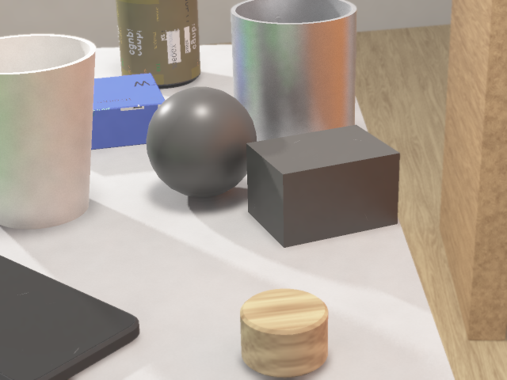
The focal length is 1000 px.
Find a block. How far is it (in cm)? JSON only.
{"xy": [322, 184], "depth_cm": 53.8}
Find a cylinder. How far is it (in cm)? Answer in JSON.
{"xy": [283, 332], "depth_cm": 42.0}
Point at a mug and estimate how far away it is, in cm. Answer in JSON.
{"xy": [295, 64], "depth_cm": 62.4}
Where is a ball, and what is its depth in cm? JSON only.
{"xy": [200, 142], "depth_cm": 56.8}
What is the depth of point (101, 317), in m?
0.46
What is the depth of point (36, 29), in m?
3.97
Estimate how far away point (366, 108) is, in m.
3.35
